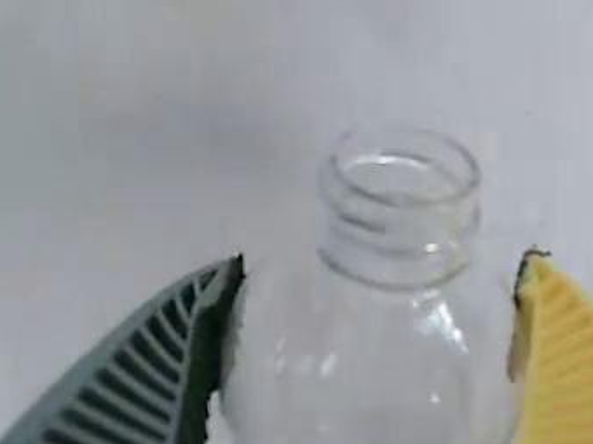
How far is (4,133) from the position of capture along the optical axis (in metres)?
0.200

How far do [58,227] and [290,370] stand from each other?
0.097 metres

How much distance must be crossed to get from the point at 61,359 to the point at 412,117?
0.369ft

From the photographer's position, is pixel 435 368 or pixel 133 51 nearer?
pixel 435 368

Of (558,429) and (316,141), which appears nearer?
(558,429)

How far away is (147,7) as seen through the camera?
187 millimetres

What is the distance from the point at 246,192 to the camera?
0.195 m

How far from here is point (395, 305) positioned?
13.2 centimetres

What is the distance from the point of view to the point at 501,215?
0.619 feet

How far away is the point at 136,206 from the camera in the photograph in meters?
0.200

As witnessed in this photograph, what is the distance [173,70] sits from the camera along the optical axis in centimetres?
19.0

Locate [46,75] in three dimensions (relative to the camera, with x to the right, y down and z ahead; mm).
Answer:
(-61, -36, 194)

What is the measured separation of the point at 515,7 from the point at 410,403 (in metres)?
0.095

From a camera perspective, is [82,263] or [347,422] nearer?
[347,422]

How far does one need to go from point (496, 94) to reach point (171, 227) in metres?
0.086

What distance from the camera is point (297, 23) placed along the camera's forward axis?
7.20 inches

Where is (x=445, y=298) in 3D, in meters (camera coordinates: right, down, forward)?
(0.025, 0.013, 0.132)

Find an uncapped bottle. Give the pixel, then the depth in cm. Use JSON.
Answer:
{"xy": [363, 441], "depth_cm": 13.6}
